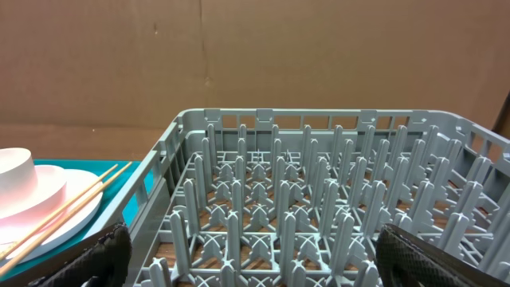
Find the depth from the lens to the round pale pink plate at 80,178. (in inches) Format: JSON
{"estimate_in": 15.6}

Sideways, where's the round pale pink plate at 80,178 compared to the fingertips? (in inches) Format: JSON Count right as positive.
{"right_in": -10.5}

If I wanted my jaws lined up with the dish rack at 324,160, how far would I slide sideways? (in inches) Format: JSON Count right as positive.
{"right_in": 3.5}

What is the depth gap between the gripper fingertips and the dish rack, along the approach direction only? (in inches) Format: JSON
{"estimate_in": 8.3}

